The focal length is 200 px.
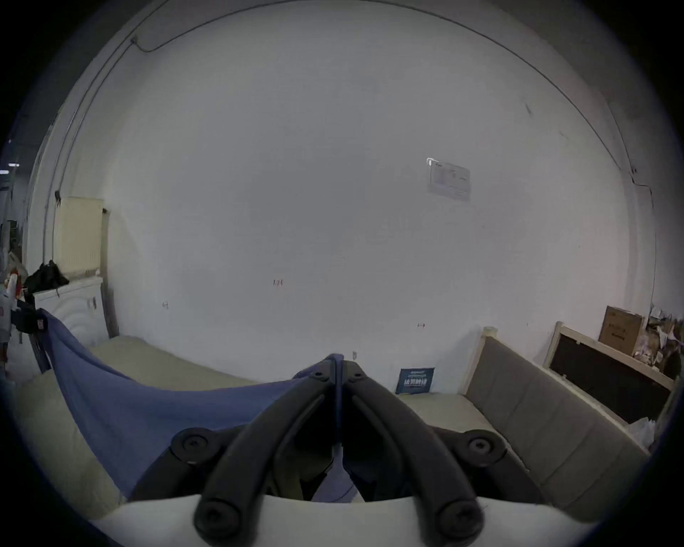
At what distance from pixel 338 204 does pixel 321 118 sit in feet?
1.337

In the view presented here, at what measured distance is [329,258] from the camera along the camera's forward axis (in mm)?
772

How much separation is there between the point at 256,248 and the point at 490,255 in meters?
1.036

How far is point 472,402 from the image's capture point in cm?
67.6

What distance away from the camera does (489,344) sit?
0.706 metres

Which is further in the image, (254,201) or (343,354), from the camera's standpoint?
(343,354)

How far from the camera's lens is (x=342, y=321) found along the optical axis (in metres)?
0.797

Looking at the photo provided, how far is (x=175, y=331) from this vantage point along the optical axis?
79.1cm

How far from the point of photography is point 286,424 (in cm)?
5.4

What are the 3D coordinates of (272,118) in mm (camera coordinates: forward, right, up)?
(697, -309, 687)

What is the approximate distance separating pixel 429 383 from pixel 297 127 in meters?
1.314

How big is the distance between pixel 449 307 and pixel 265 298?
780 millimetres

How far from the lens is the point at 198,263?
761 millimetres

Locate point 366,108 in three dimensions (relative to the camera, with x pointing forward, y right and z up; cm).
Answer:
(70.1, 10.8, 72.7)

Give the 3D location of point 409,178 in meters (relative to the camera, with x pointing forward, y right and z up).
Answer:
(0.743, 0.275, 0.388)

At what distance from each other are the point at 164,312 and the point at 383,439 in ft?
3.933

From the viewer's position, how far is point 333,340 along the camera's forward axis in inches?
31.69

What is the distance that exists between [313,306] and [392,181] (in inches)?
23.18

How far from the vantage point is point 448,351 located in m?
0.826
